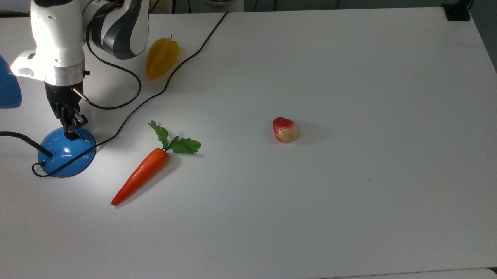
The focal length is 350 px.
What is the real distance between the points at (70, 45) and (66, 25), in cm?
4.0
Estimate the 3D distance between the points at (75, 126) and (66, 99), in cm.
7.1
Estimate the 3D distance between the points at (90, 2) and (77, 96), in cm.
19.8
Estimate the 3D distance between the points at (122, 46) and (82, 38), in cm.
7.5
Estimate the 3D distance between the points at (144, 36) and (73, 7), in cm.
14.0
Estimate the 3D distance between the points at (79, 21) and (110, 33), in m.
0.056
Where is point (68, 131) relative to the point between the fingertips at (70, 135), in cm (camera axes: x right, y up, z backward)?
0.6, 0.7, 2.0
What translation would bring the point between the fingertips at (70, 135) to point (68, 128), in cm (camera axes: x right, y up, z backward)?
1.0, 1.5, 2.8
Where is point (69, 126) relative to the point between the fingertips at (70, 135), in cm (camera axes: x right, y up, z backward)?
2.4, 1.8, 4.9
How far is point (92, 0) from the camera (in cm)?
69.6
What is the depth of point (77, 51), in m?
0.682
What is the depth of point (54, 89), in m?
0.716
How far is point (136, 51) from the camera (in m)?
0.718
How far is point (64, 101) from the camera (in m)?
0.741
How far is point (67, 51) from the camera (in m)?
0.662
